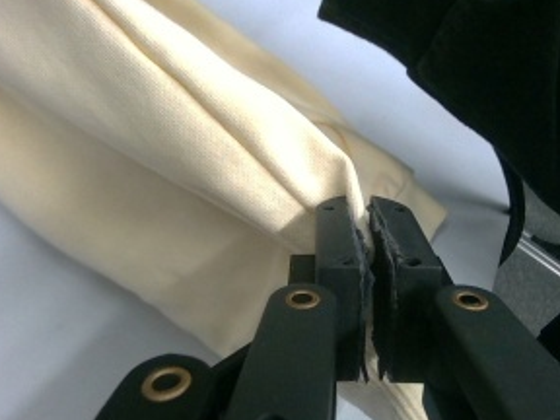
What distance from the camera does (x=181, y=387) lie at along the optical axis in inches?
2.20

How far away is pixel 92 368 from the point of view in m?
0.17

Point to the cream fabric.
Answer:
(203,156)

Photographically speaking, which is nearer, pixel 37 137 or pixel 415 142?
pixel 37 137

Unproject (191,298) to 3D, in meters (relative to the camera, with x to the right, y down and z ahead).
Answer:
(-0.038, 0.039, 0.192)

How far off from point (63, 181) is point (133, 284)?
2.15 inches

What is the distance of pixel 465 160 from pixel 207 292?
24.2 cm

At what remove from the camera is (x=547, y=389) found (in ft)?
0.16

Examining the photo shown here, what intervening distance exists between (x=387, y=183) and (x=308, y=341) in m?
0.21

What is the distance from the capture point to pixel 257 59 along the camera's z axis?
30.1cm

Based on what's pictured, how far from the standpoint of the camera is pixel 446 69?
17.8 centimetres

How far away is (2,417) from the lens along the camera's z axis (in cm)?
15.6

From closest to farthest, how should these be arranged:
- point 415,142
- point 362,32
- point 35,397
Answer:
point 35,397, point 362,32, point 415,142

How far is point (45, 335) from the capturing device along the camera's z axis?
0.571ft

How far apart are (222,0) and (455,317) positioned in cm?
35.0

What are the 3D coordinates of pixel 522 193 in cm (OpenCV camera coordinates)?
(19.6, -1.3, 32.2)

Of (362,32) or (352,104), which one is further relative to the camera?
(352,104)

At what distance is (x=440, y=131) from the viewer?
1.121 ft
